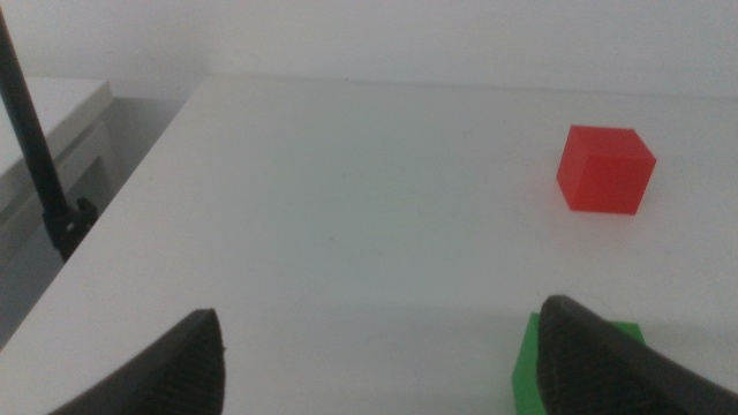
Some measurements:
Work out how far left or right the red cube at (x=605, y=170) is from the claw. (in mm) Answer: 176 mm right
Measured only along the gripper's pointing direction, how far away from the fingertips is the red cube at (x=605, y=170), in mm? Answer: approx. 281 mm
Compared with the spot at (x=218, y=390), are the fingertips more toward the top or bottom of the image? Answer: top
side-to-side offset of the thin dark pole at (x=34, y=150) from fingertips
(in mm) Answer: 276 mm left
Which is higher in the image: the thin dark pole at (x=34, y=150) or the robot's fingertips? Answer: the thin dark pole at (x=34, y=150)
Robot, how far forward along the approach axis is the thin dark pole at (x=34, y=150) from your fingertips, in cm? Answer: approx. 31.6 cm
